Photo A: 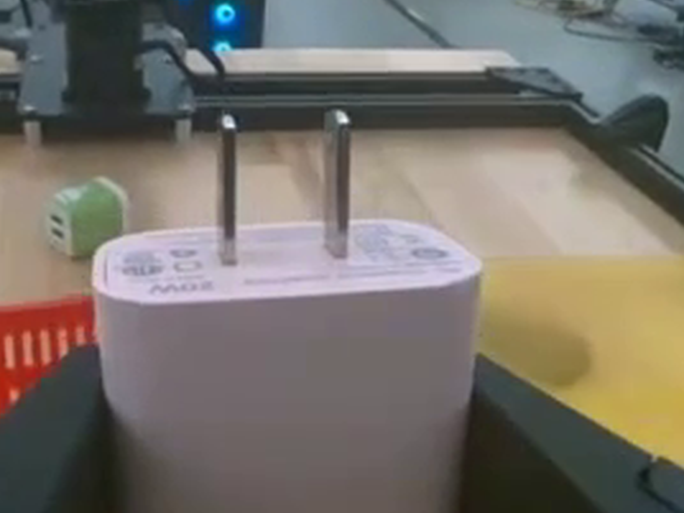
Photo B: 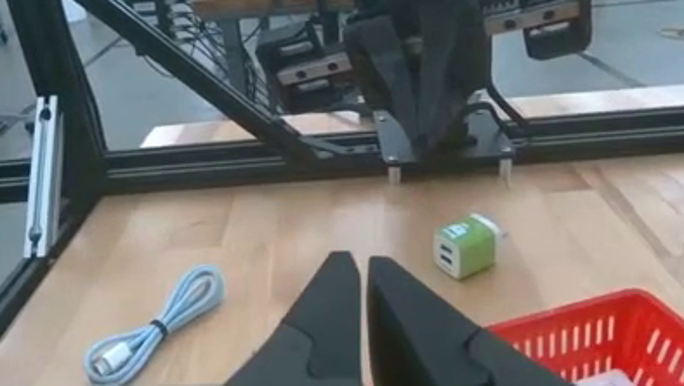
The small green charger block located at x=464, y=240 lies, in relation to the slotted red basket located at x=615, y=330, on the left side of it in the image.
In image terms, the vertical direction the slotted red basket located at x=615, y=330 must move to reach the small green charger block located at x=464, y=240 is up.
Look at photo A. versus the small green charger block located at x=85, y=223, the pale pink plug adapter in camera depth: closer
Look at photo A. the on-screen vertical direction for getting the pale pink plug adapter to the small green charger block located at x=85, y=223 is up
